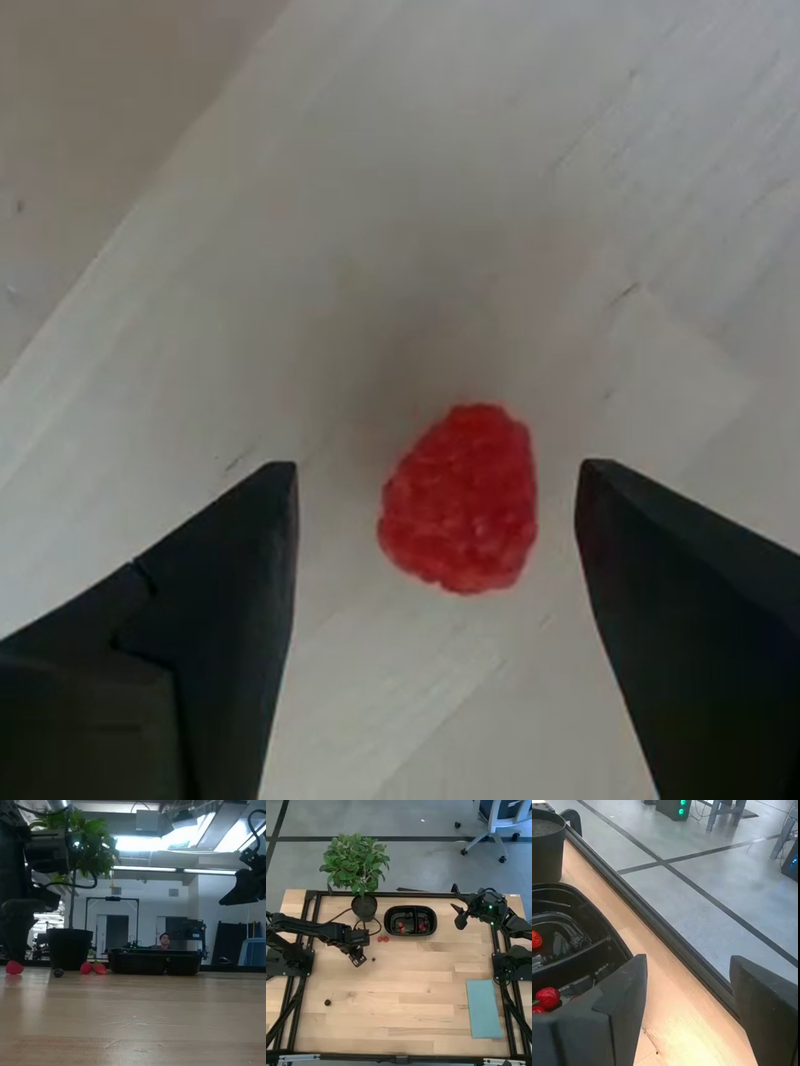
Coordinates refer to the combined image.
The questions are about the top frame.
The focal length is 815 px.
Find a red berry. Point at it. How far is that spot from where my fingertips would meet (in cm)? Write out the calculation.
Where the fingertips would meet: at (421, 498), depth ≈ 11.0 cm
Red berry: at (462, 500), depth ≈ 11.6 cm
Ahead = object depth − fingertip depth = 11.6 − 11.0 = 0.6 cm
Right of the fingertips ≈ 0.7 cm
Down from the fingertips ≈ 0.2 cm
Total distance = √(ahead² + right² + down²) = √(0.6² + 0.7² + 0.2²) = 0.9 cm
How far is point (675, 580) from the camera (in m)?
0.07
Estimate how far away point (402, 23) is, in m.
0.12
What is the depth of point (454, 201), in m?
0.13
